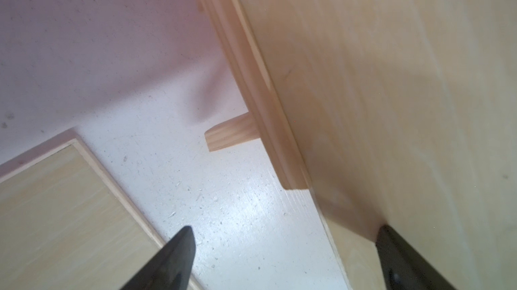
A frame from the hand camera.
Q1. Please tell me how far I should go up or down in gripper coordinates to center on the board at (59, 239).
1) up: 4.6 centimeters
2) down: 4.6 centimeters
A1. 2

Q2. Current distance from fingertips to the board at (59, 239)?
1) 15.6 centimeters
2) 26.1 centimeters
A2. 1

